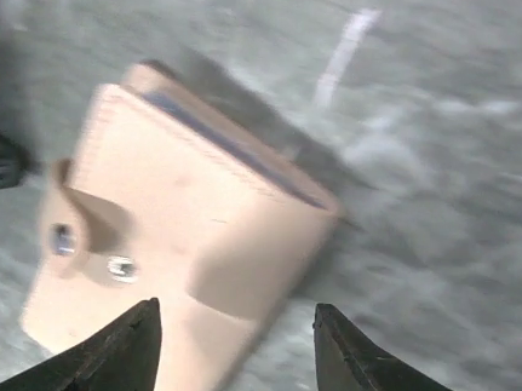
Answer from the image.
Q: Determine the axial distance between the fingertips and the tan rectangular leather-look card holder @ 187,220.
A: 2.3cm
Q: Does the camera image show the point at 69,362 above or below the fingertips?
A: below
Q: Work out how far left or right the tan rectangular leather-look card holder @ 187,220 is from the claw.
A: 1.4cm to the left
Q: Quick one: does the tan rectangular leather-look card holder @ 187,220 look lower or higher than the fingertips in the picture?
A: higher
